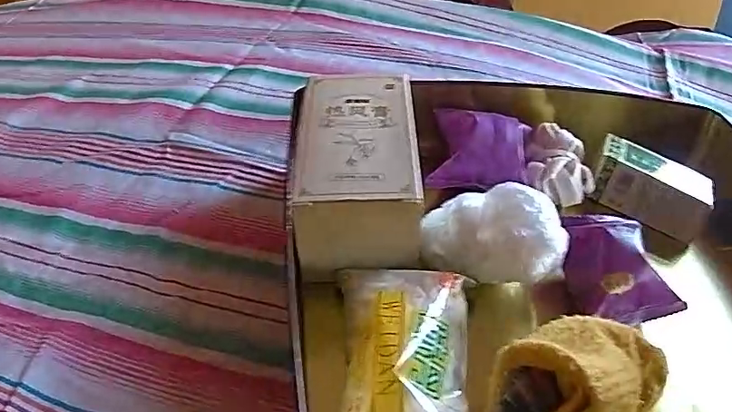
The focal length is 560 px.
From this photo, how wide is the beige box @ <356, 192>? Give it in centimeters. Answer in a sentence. The estimated width of the beige box @ <356, 192> is 5.1cm.
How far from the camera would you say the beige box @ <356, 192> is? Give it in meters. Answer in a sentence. The range from the camera to the beige box @ <356, 192> is 0.213m.
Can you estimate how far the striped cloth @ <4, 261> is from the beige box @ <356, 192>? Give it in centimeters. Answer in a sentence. The beige box @ <356, 192> and the striped cloth @ <4, 261> sit about 19.0cm from each other.
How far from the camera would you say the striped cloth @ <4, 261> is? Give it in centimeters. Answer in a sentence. The striped cloth @ <4, 261> appears at a camera distance of 24.4cm.
